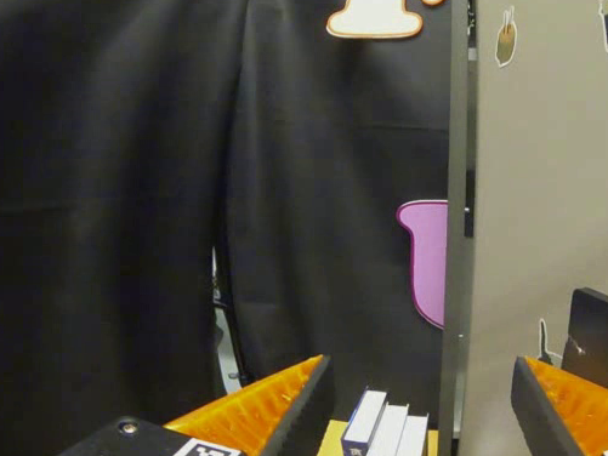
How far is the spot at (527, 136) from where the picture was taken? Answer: 8.3 in
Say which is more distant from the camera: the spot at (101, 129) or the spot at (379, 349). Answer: The spot at (379, 349)
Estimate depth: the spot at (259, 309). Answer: 29.3 in
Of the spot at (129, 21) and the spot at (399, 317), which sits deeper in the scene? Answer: The spot at (399, 317)
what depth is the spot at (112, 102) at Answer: 17.6 in
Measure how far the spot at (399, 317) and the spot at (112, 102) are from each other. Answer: 25.0 in
